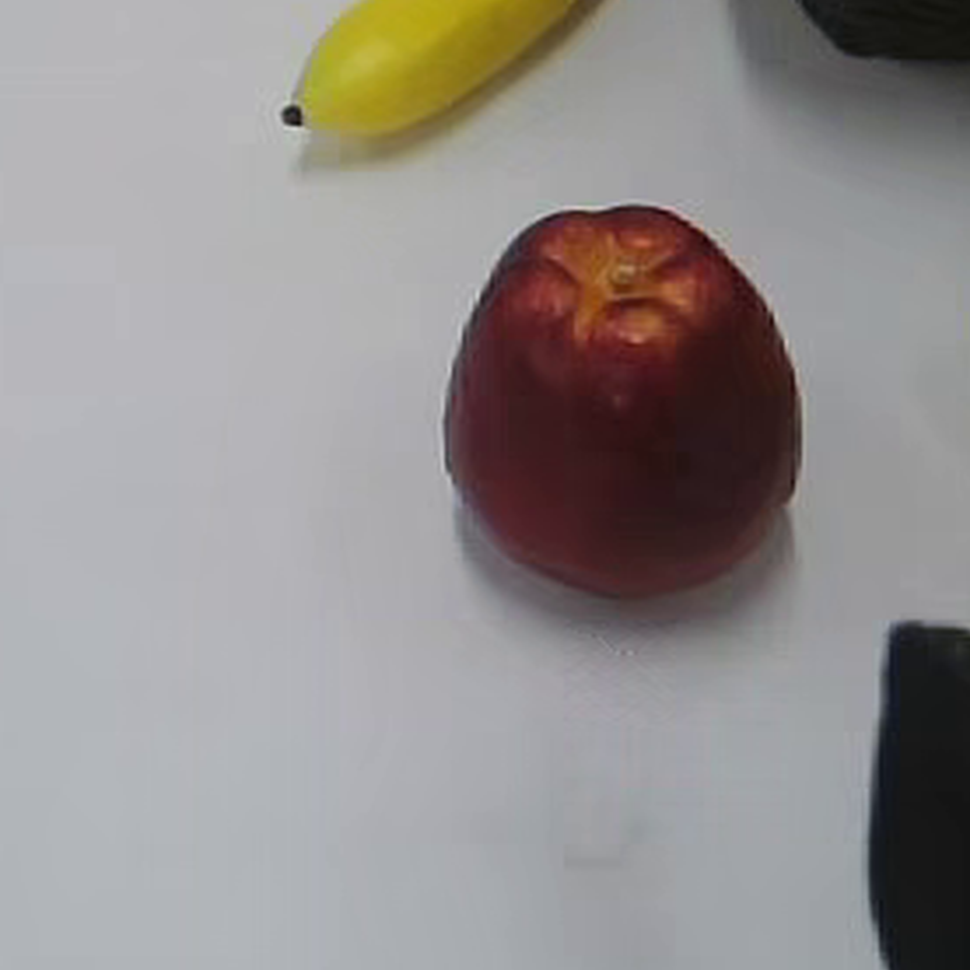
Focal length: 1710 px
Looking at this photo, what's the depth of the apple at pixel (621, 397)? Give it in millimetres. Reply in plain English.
Seen from the camera, the apple at pixel (621, 397) lies at a depth of 308 millimetres.
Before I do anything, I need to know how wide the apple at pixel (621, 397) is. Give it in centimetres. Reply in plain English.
From the image, the width of the apple at pixel (621, 397) is estimated at 6.9 centimetres.
